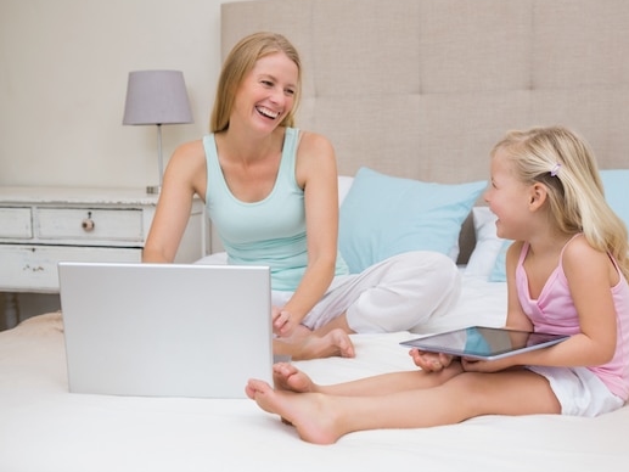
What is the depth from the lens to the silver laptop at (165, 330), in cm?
126.5
